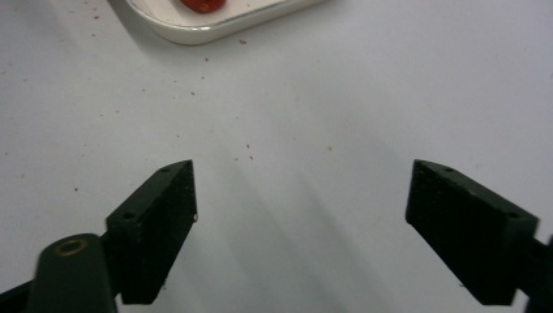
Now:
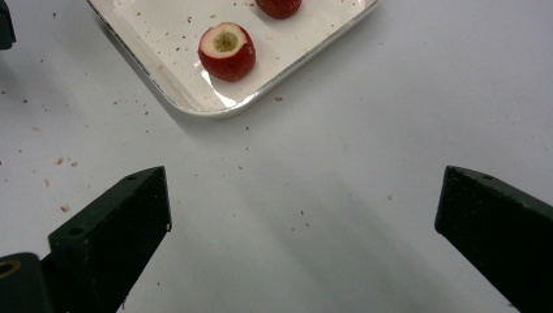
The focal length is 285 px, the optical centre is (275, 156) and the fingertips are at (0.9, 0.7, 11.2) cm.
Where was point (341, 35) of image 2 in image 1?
[309, 5]
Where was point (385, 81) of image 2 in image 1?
[340, 53]
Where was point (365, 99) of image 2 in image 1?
[322, 63]
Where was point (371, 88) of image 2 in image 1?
[328, 55]
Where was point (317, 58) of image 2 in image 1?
[284, 17]
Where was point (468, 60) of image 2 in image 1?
[408, 56]
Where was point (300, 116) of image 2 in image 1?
[261, 62]
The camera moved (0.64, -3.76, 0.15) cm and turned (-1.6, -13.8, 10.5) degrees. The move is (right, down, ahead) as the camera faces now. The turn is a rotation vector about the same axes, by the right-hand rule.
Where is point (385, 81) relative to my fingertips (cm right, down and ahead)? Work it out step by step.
In image 1: (340, 53)
Lens distortion: small
Corrected for the turn = (340, 53) rotated by (1.6, 13.8, -10.5) degrees = (395, 17)
Shift in y = 17 - 81 = -64 px
Pixels from centre = 17 - 156 = -139 px
Depth = (focal length * move down - pixels from centre * move ahead) / shift = (285 * (-3.76) - (-139) * 0.15) / (-64) = (-1071.6 - (-20.85)) / (-64) = -1050.75 / (-64) = 16.4 cm
Right of the camera = (x - centre x) * depth / focal length = (385 - 275) * 16.4 / 285 = 6.3 cm
Down from the camera = (y - centre y) * depth / focal length = (81 - 156) * 16.4 / 285 = -4.3 cm
From the fingertips = (right, down, depth) - fingertips = (6.3, -4.3, 16.4) - (0.9, 0.7, 11.2) = (5.4, -5.0, 5.2) cm
Between the fingers? no
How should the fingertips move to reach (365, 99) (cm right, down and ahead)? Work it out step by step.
In image 1: (322, 63)
Lens distortion: small
Corrected for the turn = (322, 63) rotated by (1.6, 13.8, -10.5) degrees = (377, 34)
Shift in y = 34 - 99 = -65 px
Pixels from centre = 34 - 156 = -122 px
Depth = (focal length * move down - pixels from centre * move ahead) / shift = (285 * (-3.76) - (-122) * 0.15) / (-65) = (-1071.6 - (-18.3)) / (-65) = -1053.3 / (-65) = 16.2 cm
Right of the camera = (x - centre x) * depth / focal length = (365 - 275) * 16.2 / 285 = 5.1 cm
Down from the camera = (y - centre y) * depth / focal length = (99 - 156) * 16.2 / 285 = -3.2 cm
From the fingertips = (right, down, depth) - fingertips = (5.1, -3.2, 16.2) - (0.9, 0.7, 11.2) = (4.2, -3.9, 5.0) cm
Between the fingers? no
